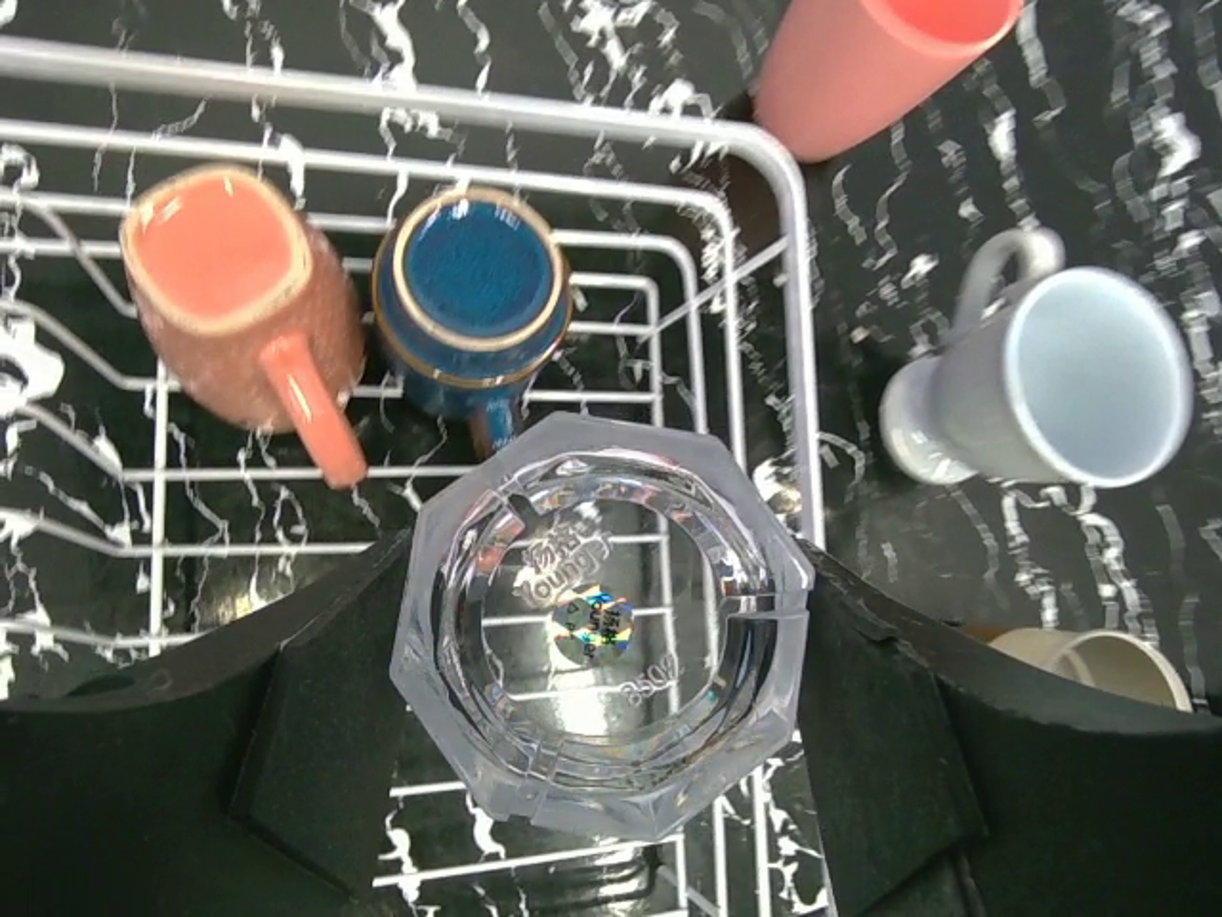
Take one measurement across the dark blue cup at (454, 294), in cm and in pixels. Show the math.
Real size ≈ 6.0 cm
Edges: (377, 254), (554, 348)
Size in the image = √((554 - 377)² + (348 - 254)²) = 200 px
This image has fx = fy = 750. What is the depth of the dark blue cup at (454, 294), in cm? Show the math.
Depth = focal length · real size / size in the image = 750 · 6.0 / 200 = 22.5 cm
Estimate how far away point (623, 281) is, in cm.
32.7
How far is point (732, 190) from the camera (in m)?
0.364
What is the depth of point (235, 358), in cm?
20.5
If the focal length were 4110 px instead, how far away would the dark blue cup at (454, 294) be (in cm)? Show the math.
Depth = focal length · real size / size in the image = 4110 · 6.0 / 200 = 123.3 cm
